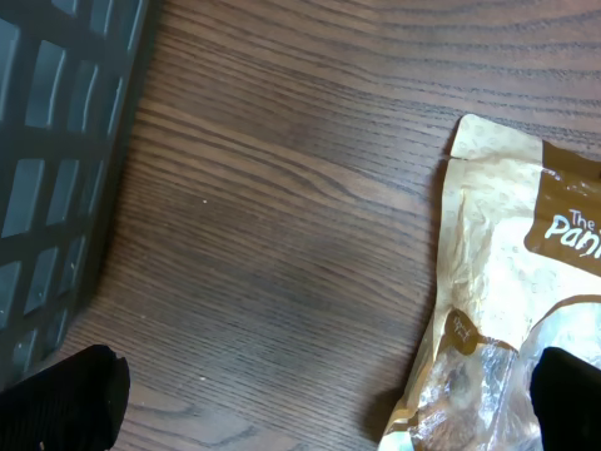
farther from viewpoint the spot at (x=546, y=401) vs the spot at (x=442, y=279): the spot at (x=442, y=279)
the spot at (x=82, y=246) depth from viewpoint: 7.5 inches
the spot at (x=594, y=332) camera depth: 7.8 inches
